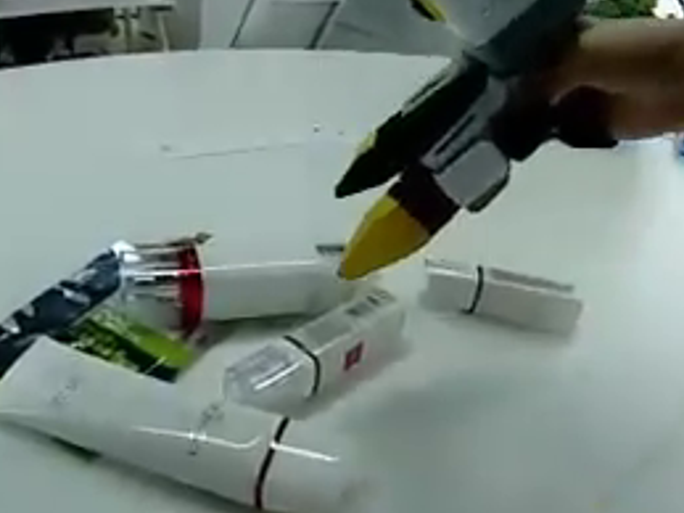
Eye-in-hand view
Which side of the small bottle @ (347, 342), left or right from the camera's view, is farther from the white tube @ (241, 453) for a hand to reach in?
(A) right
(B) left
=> A
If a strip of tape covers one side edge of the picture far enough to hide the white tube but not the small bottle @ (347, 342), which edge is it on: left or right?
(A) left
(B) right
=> A
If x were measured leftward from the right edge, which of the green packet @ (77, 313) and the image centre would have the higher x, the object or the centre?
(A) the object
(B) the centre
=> A
